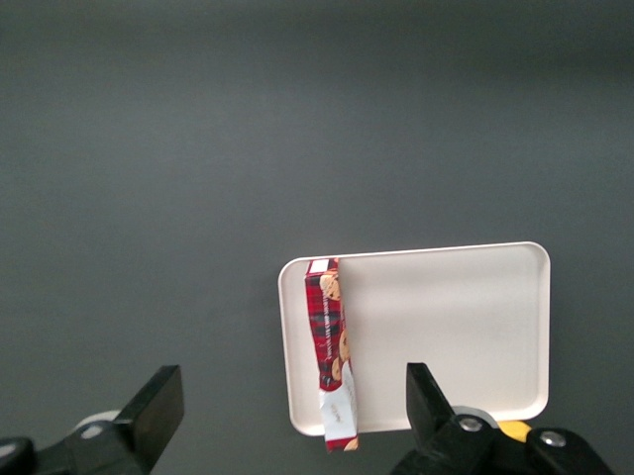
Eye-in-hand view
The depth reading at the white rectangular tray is 0.536 meters.
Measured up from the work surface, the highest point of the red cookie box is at 0.069 meters.
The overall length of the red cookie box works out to 0.252 meters.
